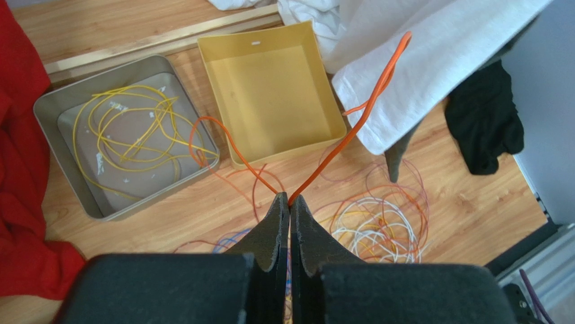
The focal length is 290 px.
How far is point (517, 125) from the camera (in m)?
0.574
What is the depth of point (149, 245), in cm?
42.0
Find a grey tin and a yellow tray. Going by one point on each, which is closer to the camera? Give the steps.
Grey tin: pixel (42, 111), depth ~ 37.8 cm
Yellow tray: pixel (270, 94), depth ~ 49.9 cm
Depths: 37.8 < 49.9
Answer: grey tin
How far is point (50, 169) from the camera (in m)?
0.409
